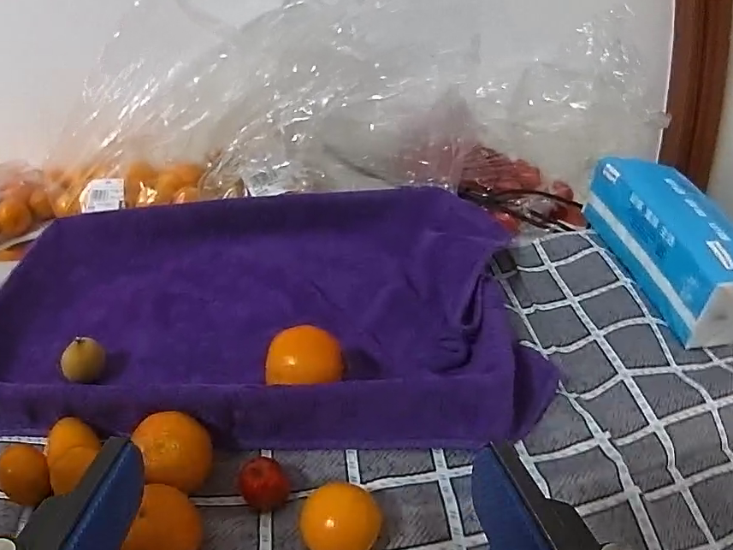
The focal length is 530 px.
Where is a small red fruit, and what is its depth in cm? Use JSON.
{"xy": [263, 481], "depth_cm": 22.8}
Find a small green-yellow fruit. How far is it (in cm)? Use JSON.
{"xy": [82, 361], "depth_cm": 29.2}
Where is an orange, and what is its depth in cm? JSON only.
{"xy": [162, 539], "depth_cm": 19.5}
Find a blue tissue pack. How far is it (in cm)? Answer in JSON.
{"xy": [714, 287], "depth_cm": 24.0}
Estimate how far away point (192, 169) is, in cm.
47.3
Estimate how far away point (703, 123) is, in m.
0.465
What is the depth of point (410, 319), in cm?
32.2
